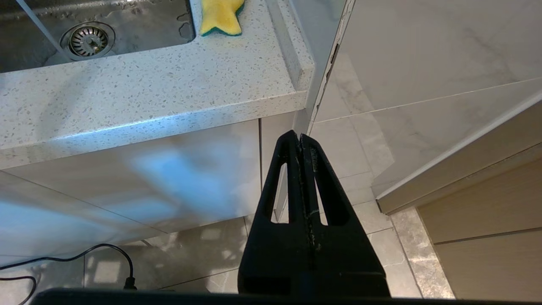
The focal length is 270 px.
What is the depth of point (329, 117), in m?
0.341
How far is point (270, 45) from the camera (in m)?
0.322
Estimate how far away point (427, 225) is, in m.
1.013
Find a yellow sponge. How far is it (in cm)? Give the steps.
Location: (219, 14)
Edges: (202, 18), (236, 18)
Size in the image = 236 - 202 = 34 px
Actual size ≈ 4.1 cm
Distance = focal length · actual size / size in the image = 270 · 4.1 / 34 = 32.6 cm
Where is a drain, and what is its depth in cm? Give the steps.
Location: (87, 40)
Edges: (60, 45), (114, 36)
Size in the image = √((114 - 60)² + (45 - 36)²) = 55 px
Actual size ≈ 11.4 cm
Distance = focal length · actual size / size in the image = 270 · 11.4 / 55 = 56.0 cm
